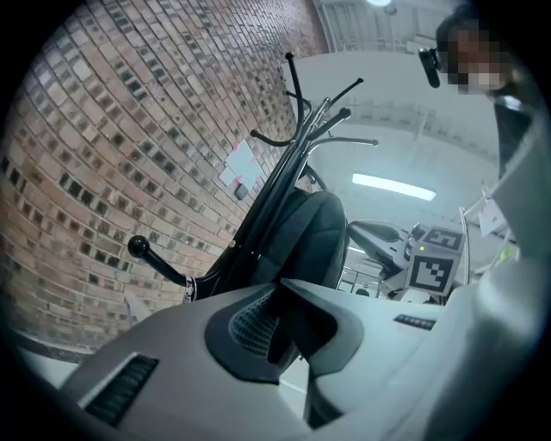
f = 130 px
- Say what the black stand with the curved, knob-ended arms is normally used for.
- Hanging coats, hats and bags
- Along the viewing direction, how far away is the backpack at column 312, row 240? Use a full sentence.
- From the viewpoint of this photo, the backpack at column 312, row 240 is 21.3 cm away.
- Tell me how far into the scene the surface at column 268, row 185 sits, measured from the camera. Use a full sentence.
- The camera is separated from the surface at column 268, row 185 by 22.6 cm.
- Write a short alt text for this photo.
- A fisheye view past a gripper shows a black coat stand beside a brick wall, with a person at the upper right.
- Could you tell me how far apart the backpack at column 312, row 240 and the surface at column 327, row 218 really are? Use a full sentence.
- Taking depth into account, the backpack at column 312, row 240 and the surface at column 327, row 218 are 4.9 cm apart.
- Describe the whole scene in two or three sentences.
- A wide-angle camera looks over a pale gripper in an indoor room with a brick wall on the left and a white ceiling with a bright light. A black stand with curved arms and a dark item hanging on it fills the middle. A person with a blurred face is at the upper right, and black-and-white square markers are visible below.
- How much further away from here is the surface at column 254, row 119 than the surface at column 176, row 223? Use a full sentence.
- The depth gap between the surface at column 176, row 223 and the farther surface at column 254, row 119 is 21.2 cm.
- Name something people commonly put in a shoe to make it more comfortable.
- An insole
